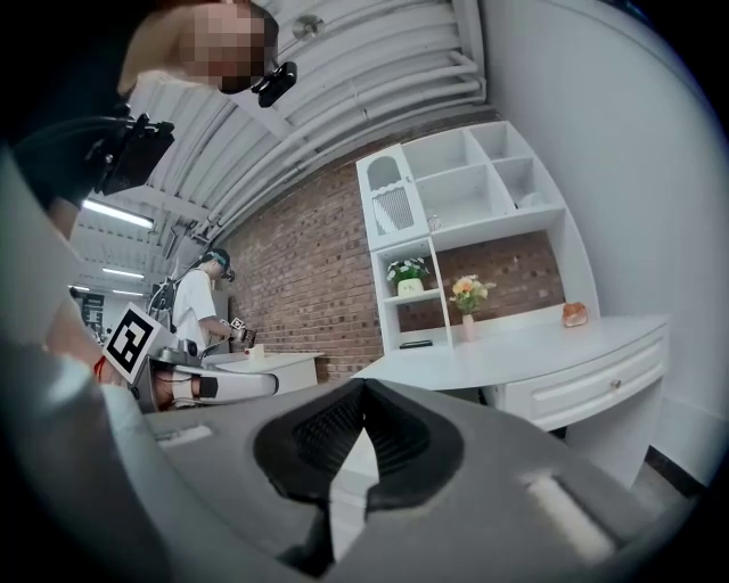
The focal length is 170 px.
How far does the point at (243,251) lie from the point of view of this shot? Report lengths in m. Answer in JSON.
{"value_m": 1.965}

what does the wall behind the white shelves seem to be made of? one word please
brick

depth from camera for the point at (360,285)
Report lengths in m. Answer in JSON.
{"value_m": 1.202}

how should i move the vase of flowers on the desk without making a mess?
hold the vase upright, move it slowly

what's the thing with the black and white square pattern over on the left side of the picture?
a square marker tag

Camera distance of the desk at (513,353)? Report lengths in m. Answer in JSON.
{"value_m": 0.411}

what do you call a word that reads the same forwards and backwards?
a palindrome

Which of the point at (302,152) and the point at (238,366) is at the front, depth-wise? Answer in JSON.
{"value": "point at (238,366)"}

